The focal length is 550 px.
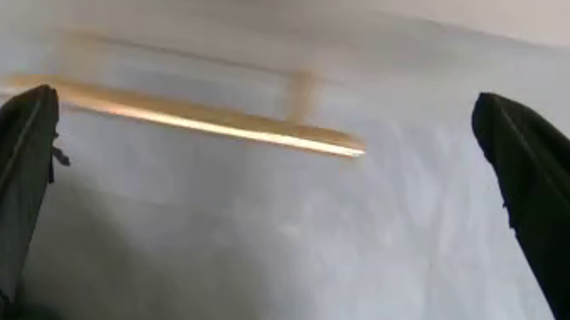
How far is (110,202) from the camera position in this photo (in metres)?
0.279

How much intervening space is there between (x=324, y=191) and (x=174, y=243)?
0.083m

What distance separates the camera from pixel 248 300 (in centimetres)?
29.3

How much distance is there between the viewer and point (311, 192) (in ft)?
0.961

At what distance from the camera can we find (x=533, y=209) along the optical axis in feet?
0.350

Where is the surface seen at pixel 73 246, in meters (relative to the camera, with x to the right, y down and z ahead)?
(-0.109, 0.045, 0.278)

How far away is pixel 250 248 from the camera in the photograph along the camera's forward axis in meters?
0.290

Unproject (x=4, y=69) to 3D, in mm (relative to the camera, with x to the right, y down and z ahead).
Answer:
(-146, -47, 272)

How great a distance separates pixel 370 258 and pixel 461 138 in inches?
3.12

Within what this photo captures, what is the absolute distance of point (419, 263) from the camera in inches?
11.92

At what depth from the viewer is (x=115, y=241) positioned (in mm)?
281

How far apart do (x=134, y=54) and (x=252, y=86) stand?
2.49 inches

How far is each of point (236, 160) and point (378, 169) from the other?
2.94 inches

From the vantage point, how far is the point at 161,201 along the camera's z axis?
0.927 feet

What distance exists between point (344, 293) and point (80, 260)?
5.46 inches

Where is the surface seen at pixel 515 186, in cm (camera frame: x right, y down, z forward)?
(4.5, 0.5, 11.4)

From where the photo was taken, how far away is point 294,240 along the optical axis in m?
0.293

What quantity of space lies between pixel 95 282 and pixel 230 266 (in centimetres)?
7.0
